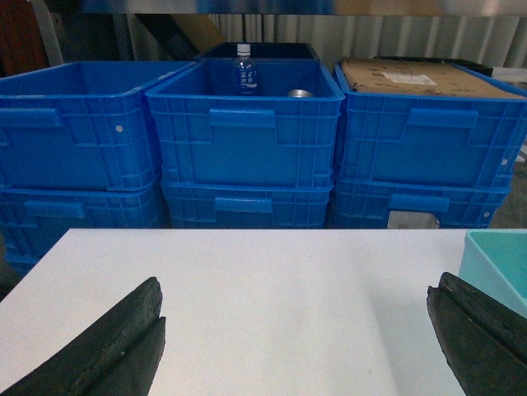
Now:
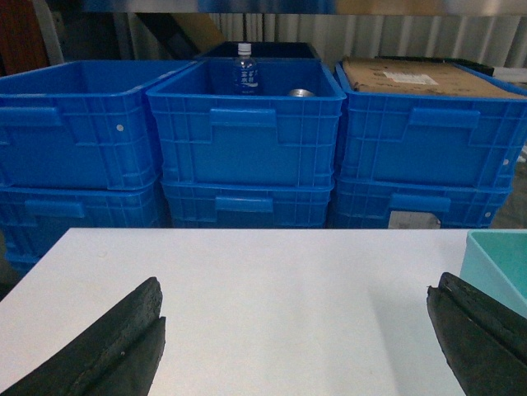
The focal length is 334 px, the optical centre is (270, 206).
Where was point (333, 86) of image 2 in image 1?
[331, 86]
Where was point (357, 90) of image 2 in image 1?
[356, 90]
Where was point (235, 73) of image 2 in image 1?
[235, 74]
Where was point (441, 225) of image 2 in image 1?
[440, 225]
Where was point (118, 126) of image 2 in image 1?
[118, 127]
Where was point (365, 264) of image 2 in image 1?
[364, 264]
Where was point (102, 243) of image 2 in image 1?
[102, 244]
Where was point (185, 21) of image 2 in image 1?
[184, 22]
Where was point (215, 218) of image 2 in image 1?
[214, 218]
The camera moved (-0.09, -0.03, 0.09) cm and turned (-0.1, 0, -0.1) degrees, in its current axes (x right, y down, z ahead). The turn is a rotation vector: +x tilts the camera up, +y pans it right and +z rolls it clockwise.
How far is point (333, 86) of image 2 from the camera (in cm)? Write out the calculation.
Match in image 1: (331, 86)
Lens distortion: small
With the camera's turn undone = (331, 86) rotated by (0.1, 0, 0.1) degrees = (331, 85)
Shift in x = 331 - 333 = -2 px, too small to triangulate
Depth ≈ 59.4 cm
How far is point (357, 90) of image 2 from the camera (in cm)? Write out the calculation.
Match in image 1: (356, 90)
Lens distortion: small
With the camera's turn undone = (356, 90) rotated by (0.1, 0, 0.1) degrees = (356, 89)
Shift in x = 356 - 357 = -1 px, too small to triangulate
Depth ≈ 56.8 cm
